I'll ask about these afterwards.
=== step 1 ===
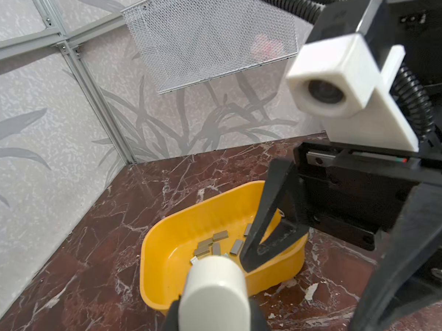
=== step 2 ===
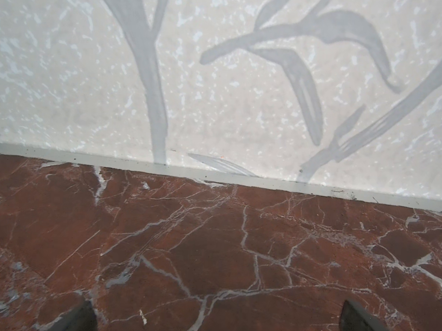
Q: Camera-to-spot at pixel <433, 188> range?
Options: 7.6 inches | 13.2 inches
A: 13.2 inches
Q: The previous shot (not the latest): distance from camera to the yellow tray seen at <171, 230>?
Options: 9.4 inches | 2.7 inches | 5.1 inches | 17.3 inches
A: 17.3 inches
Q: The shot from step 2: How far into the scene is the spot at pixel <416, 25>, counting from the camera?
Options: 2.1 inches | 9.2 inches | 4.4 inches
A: 9.2 inches
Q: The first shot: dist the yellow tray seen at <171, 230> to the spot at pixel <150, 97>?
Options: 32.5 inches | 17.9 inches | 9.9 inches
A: 17.9 inches
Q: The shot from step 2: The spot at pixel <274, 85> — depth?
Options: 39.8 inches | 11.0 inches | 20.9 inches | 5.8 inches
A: 11.0 inches
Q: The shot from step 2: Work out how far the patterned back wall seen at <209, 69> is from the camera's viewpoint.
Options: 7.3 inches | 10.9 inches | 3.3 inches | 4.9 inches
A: 10.9 inches
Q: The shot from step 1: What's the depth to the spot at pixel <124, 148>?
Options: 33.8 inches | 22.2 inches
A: 33.8 inches
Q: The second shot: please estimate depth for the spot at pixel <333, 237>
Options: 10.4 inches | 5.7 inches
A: 10.4 inches
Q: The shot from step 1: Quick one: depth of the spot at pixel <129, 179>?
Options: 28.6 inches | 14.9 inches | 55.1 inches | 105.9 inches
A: 28.6 inches
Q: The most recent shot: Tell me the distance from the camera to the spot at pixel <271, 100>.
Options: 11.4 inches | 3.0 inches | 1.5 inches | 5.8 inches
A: 11.4 inches
